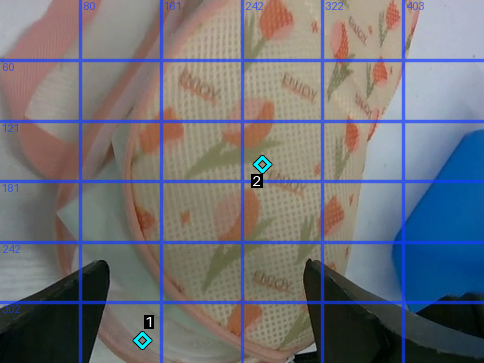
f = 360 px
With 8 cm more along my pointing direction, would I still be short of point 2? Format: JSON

{"result": false}

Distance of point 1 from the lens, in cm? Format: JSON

{"result_cm": 18.9}

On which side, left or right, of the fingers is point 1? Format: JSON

{"result": "left"}

